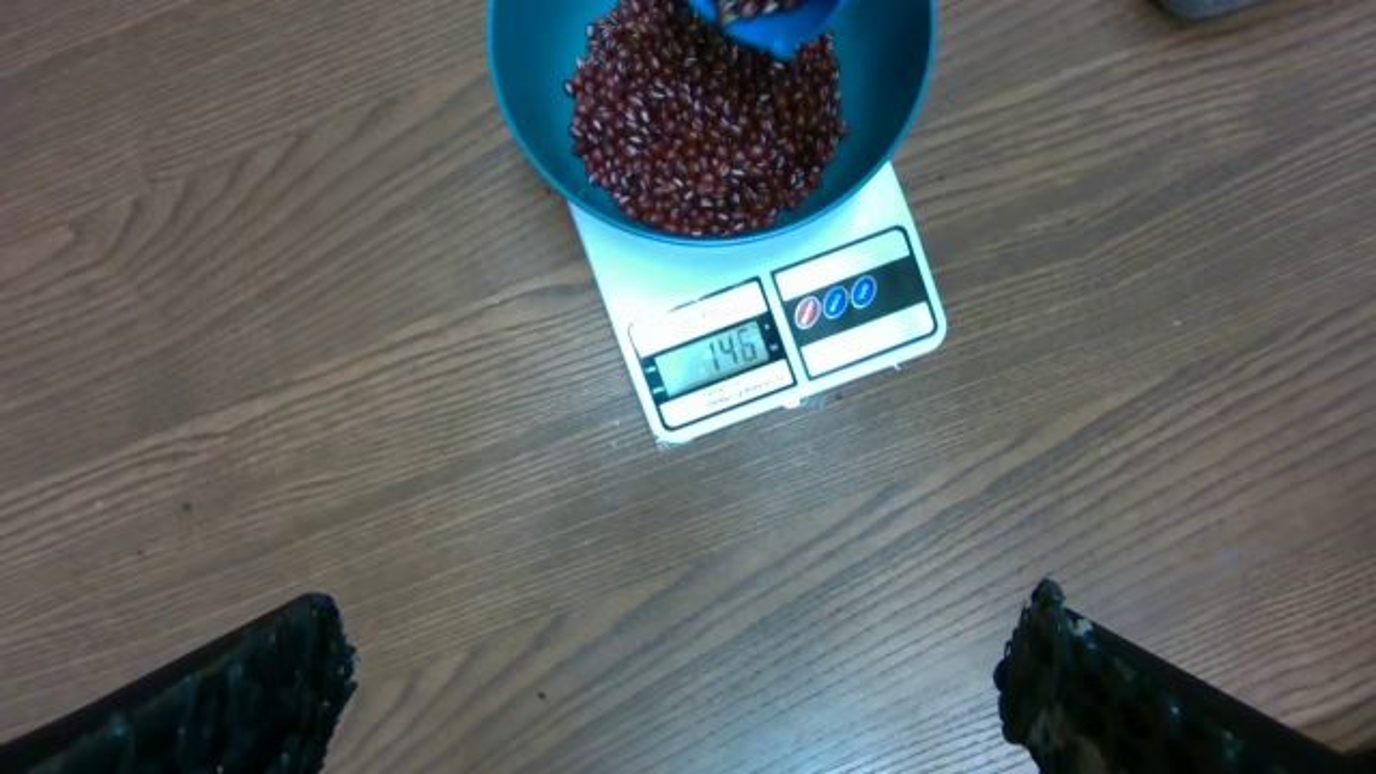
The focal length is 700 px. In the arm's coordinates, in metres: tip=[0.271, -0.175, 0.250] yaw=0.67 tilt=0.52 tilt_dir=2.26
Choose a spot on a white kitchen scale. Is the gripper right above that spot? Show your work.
White kitchen scale: at (762, 321)
Where the gripper would land: (692, 491)
Gap right in the image ≈ 0.033 m
Gap up in the image ≈ 0.082 m
Image right, in the arm's axes = (cos(yaw), sin(yaw)) = (cos(0.67), sin(0.67)) = (0.784, 0.621)
Image up, in the arm's axes = (-sin(yaw), cos(yaw)) = (-0.621, 0.784)
Move = gap right · image right + gap up · image up = 0.033 · (0.784, 0.621) + 0.082 · (-0.621, 0.784) = (-0.025, 0.085) m
New position = tip + move = (0.271, -0.175) + (-0.025, 0.085) = (0.246, -0.090) m
Length of the move = √((-0.025)² + 0.085²) = 0.089 m
Lined up (within 0.02 m)? 0.089 ≥ 0.02, so no
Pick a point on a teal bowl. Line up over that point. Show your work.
Teal bowl: at (527, 89)
Where the gripper would land: (692, 491)
Gap right in the image ≈ -0.068 m
Gap up in the image ≈ 0.169 m
Image right, in the arm's axes = (cos(yaw), sin(yaw)) = (cos(0.67), sin(0.67)) = (0.784, 0.621)
Image up, in the arm's axes = (-sin(yaw), cos(yaw)) = (-0.621, 0.784)
Move = gap right · image right + gap up · image up = -0.068 · (0.784, 0.621) + 0.169 · (-0.621, 0.784) = (-0.158, 0.090) m
New position = tip + move = (0.271, -0.175) + (-0.158, 0.090) = (0.113, -0.085) m
Length of the move = √((-0.158)² + 0.090²) = 0.182 m
Lined up to begin with (within 0.02 m)? 0.182 ≥ 0.02, so no
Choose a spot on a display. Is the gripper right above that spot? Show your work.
Display: at (727, 353)
Where the gripper would land: (692, 491)
Gap right in the image ≈ 0.016 m
Gap up in the image ≈ 0.067 m
Image right, in the arm's axes = (cos(yaw), sin(yaw)) = (cos(0.67), sin(0.67)) = (0.784, 0.621)
Image up, in the arm's axes = (-sin(yaw), cos(yaw)) = (-0.621, 0.784)
Move = gap right · image right + gap up · image up = 0.016 · (0.784, 0.621) + 0.067 · (-0.621, 0.784) = (-0.029, 0.062) m
New position = tip + move = (0.271, -0.175) + (-0.029, 0.062) = (0.242, -0.113) m
Length of the move = √((-0.029)² + 0.062²) = 0.068 m
Lined up (within 0.02 m)? 0.068 ≥ 0.02, so no
